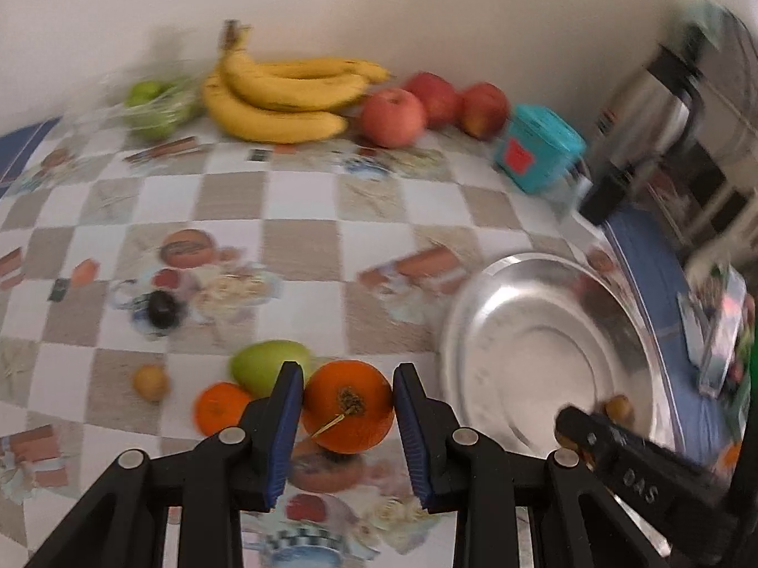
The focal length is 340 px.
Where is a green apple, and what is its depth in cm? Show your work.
Position in the image: (255, 367)
Opposite edges: (233, 378), (311, 355)
Apparent size = √((311 - 233)² + (378 - 355)²) = 81 px
Physical size ≈ 5.1 cm
Depth = focal length × physical size / apparent size = 340 × 5.1 / 81 = 21.4 cm
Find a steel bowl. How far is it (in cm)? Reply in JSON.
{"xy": [537, 335], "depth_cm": 26.5}
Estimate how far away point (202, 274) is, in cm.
26.0
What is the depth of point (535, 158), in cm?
32.7
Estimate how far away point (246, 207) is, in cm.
29.7
